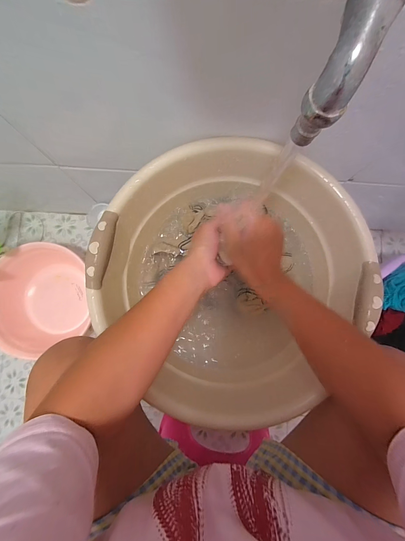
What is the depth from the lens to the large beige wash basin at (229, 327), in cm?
40.0
